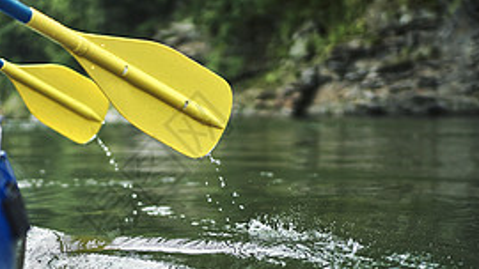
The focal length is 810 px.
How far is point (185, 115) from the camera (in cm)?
205.4
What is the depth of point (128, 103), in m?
2.01
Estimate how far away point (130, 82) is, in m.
2.00
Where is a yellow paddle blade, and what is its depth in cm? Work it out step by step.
Pixel: (162, 92)
Endpoints: (82, 36), (222, 131)
Size in the image = √((222 - 82)² + (131 - 36)²) = 169 px
Actual size ≈ 43.0 cm
Depth = focal length × actual size / size in the image = 810 × 43.0 / 169 = 206.1 cm
